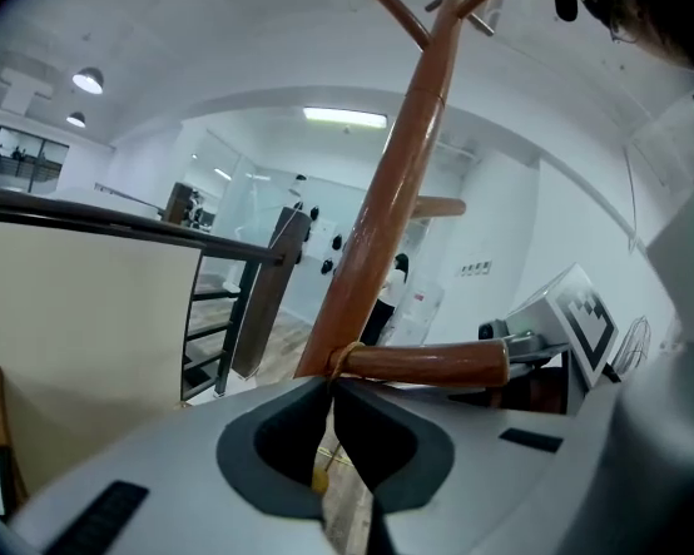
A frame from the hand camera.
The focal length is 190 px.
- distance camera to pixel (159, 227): 34.1 centimeters.
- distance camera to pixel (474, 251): 152.0 centimeters.
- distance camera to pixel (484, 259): 128.3 centimeters.
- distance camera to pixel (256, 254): 80.4 centimeters.
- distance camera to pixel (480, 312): 107.8 centimeters.
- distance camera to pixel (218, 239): 56.4 centimeters.
